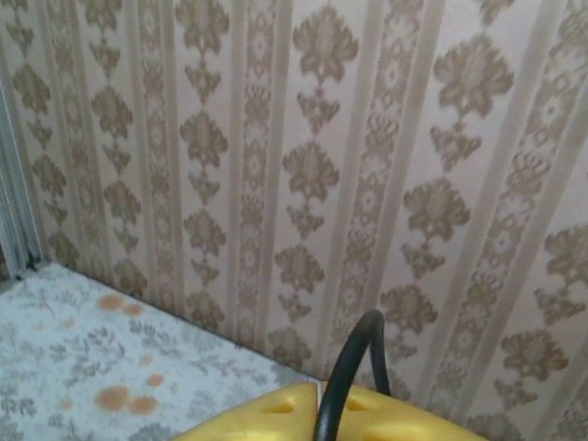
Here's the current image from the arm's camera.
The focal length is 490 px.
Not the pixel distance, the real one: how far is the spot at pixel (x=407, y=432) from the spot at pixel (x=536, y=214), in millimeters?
431 mm
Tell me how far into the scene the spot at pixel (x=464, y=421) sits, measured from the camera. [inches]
23.5 in
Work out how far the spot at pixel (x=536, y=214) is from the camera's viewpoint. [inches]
17.5 in
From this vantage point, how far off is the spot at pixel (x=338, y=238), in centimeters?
56.0 cm
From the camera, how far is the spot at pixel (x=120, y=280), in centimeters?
79.0 cm
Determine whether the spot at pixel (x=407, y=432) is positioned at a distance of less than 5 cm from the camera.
no
